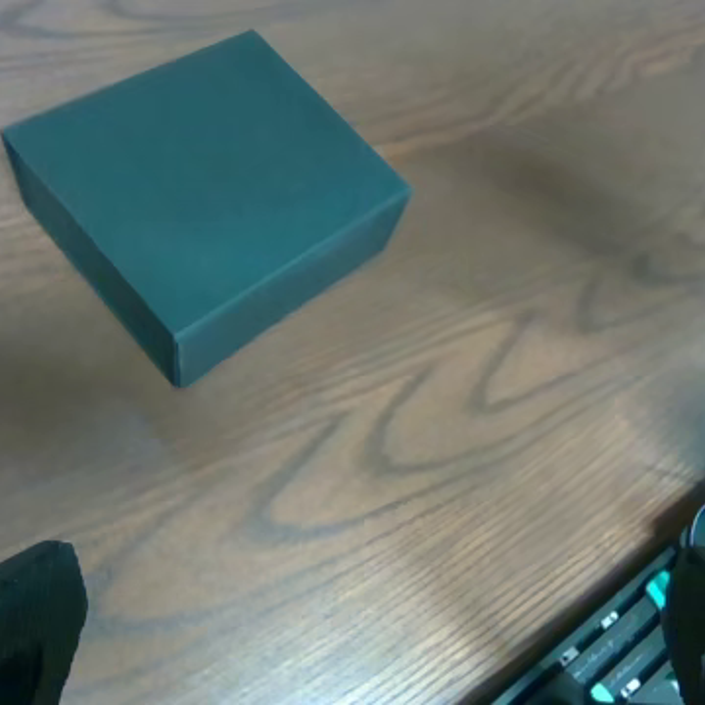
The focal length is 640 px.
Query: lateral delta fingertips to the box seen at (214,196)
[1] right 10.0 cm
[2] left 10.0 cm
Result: 2
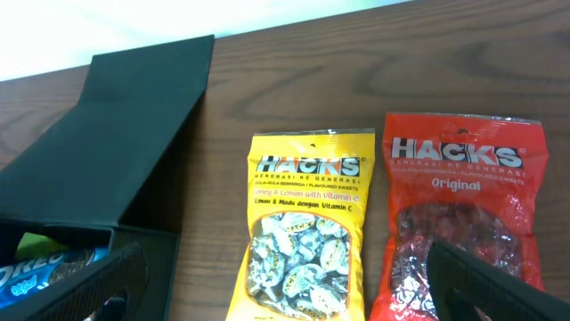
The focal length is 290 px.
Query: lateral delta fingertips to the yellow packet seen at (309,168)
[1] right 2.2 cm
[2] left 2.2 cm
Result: 1
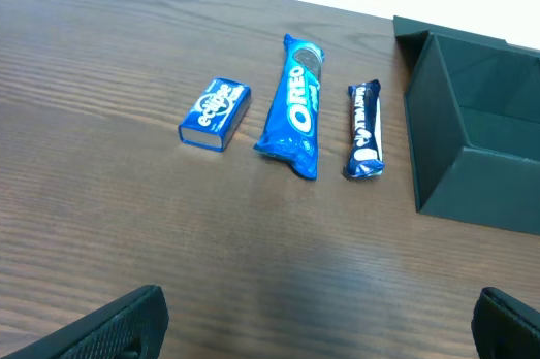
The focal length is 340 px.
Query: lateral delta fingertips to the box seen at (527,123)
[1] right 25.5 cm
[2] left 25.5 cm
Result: 1
